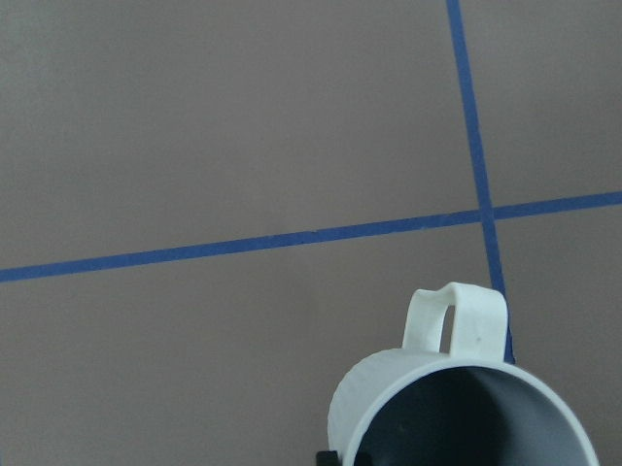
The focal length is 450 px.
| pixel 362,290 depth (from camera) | 346 mm |
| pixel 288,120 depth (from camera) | 355 mm |
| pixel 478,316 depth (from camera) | 184 mm |
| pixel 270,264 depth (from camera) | 350 mm |
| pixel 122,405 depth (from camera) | 348 mm |
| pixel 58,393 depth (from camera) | 350 mm |
